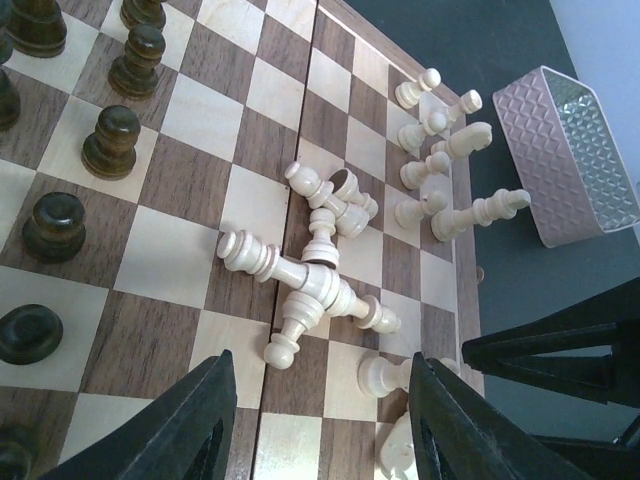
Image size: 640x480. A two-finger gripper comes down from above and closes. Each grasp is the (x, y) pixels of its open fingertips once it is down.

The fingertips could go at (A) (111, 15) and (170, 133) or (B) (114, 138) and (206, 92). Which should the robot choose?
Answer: A

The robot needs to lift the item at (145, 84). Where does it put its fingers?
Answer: [[75, 46], [184, 100]]

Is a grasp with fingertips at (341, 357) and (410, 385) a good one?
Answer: Yes

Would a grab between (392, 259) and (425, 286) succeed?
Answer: No

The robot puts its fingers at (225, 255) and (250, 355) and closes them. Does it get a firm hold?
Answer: No

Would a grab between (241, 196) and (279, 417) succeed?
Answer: Yes

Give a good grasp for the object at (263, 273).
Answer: [[291, 154], [328, 341]]

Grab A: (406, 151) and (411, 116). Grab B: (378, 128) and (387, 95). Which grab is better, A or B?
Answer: A

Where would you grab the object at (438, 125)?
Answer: [[394, 123], [430, 148]]

